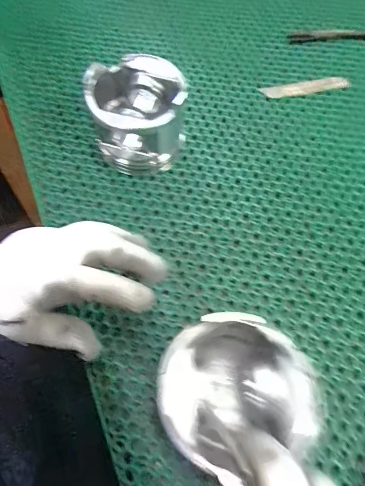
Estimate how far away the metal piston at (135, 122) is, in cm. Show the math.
Opposite edges: (135, 53), (135, 175)
Actual size ≈ 12.4 cm
Apparent size = 175 − 53 = 122 px
Focal length ≈ 340 px
Distance = focal length × actual size ÷ apparent size = 340 × 12.4 ÷ 122 = 34.6 cm
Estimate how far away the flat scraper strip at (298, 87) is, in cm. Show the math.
Opposite edges: (263, 95), (349, 81)
Actual size ≈ 10.4 cm
Apparent size = √((349 − 263)² + (95 − 81)²) = 87 px
Distance = focal length × actual size ÷ apparent size = 340 × 10.4 ÷ 87 = 40.6 cm
